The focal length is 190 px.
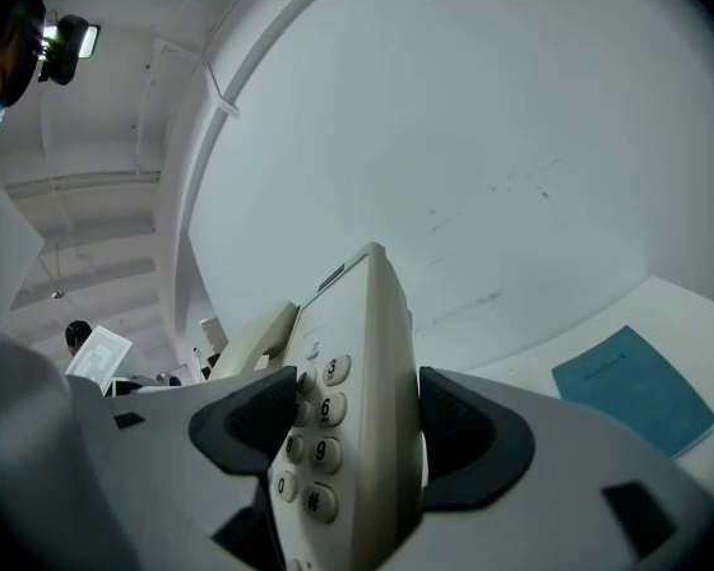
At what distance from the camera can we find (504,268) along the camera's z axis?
0.313 m

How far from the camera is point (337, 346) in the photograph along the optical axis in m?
0.099

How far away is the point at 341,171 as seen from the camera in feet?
1.427

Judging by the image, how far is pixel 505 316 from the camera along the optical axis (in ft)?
1.083

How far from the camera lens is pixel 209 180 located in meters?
0.831

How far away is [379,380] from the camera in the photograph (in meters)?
0.072

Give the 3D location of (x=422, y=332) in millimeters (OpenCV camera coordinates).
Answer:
(153, 109, 432)

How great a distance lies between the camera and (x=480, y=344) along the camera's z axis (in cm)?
36.8

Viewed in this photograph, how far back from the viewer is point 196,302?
2.269 meters

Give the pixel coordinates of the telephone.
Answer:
(360, 370)

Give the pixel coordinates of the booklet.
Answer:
(635, 390)

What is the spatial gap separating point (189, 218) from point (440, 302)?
1658mm

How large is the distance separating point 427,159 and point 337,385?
1.375 feet

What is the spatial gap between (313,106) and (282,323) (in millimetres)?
619

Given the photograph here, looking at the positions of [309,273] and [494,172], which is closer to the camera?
[494,172]

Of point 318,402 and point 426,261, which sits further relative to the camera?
point 426,261

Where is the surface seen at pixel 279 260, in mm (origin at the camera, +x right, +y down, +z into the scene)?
(-267, -84, 633)

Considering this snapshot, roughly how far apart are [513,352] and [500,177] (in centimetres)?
35.1

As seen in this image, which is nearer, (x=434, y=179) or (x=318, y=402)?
(x=318, y=402)
